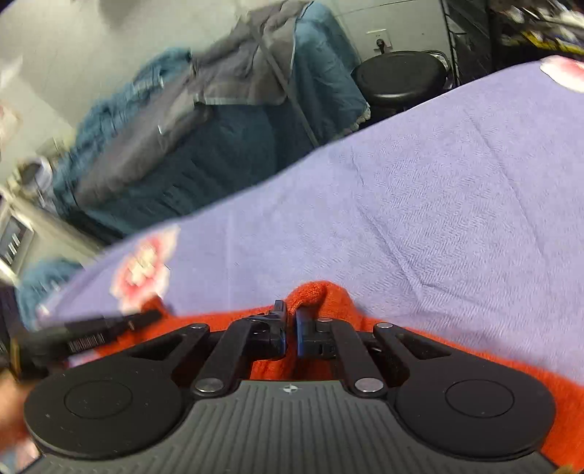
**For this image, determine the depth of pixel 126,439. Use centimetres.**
3.2 centimetres

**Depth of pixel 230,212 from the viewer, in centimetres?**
28.0 centimetres

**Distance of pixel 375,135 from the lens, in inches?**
8.1 inches

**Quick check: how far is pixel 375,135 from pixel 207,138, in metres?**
0.519 metres

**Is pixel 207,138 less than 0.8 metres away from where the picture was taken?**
yes

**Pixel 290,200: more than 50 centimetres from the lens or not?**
no

